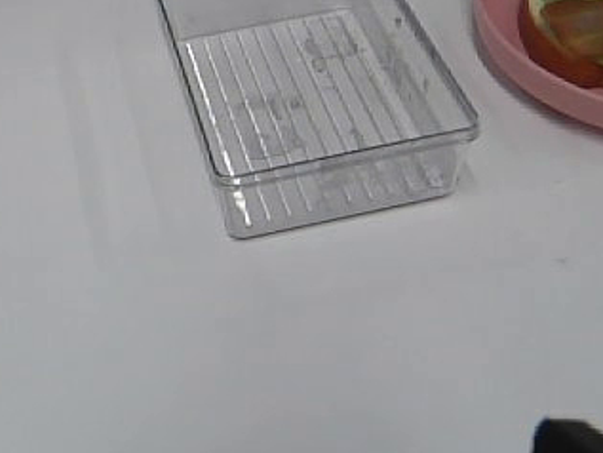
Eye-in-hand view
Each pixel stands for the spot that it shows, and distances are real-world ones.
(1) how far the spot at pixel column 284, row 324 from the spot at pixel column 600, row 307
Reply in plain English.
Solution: Estimated: 14.6cm.
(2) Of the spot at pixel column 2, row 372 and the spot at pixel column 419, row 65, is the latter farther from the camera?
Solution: Yes.
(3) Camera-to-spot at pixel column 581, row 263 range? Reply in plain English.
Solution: I'd estimate 46.9cm.
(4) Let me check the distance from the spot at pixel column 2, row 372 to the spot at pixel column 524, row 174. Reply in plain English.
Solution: I get 28.6cm.
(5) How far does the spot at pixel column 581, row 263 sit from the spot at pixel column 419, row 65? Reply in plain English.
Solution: Best guess: 13.6cm.
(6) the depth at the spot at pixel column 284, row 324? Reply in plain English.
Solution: The spot at pixel column 284, row 324 sits about 44.1cm away.
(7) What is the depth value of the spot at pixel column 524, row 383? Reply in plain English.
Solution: Its depth is about 42.2cm.
